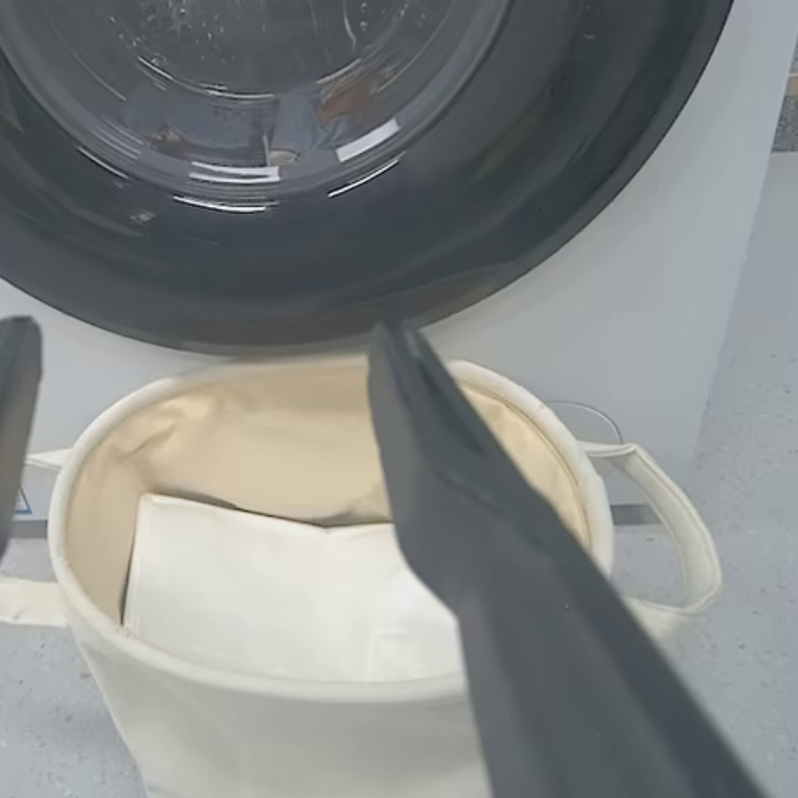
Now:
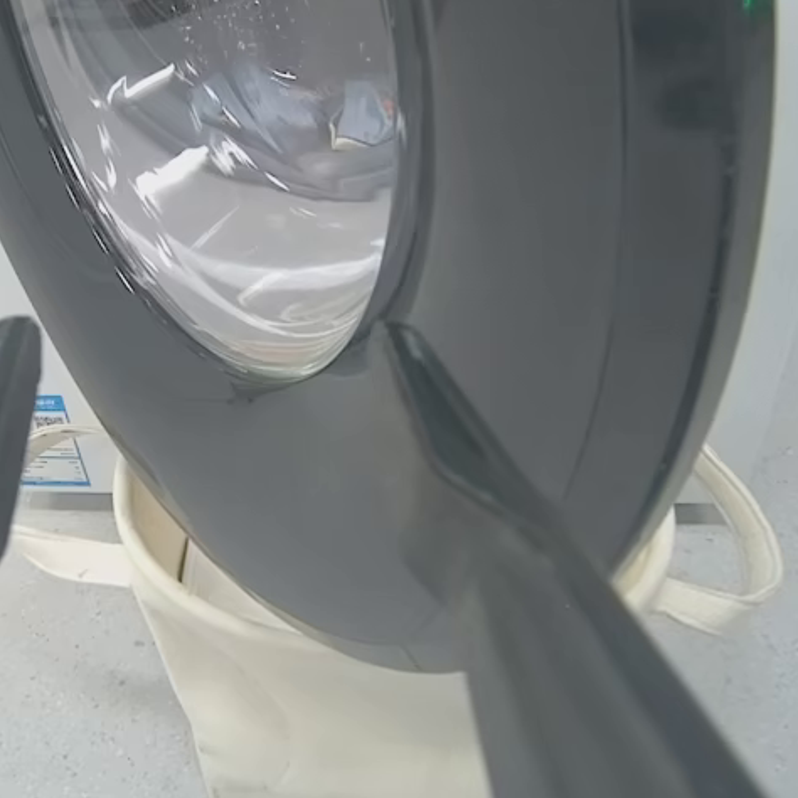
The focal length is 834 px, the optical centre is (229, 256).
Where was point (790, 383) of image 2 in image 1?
[724, 378]
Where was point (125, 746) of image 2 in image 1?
[72, 785]
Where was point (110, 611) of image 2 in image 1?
[54, 643]
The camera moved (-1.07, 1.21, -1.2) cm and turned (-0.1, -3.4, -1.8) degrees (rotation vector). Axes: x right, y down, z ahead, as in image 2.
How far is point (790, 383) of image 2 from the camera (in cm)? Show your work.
Match in image 1: (724, 378)
Lens distortion: too large to triangulate
Estimated depth ≈ 76.7 cm
